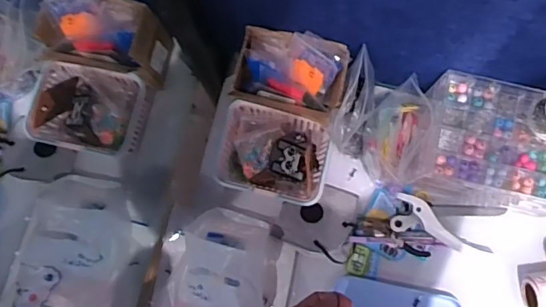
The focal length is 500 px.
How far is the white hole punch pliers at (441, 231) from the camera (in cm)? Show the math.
Opposite edges: (390, 220), (492, 251)
Actual size across the view ≈ 15.8 cm
Size in the image = √((492 - 390)² + (251 - 220)²) = 107 px
Distance from the camera = focal length × actual size / size in the image = 500 × 15.8 / 107 = 73.8 cm
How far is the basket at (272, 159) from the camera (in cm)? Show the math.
Opposite edges: (220, 142), (325, 168)
Actual size across the view ≈ 15.8 cm
Size in the image = √((325 - 220)² + (168 - 142)²) = 108 px
Distance from the camera = focal length × actual size / size in the image = 500 × 15.8 / 108 = 73.1 cm
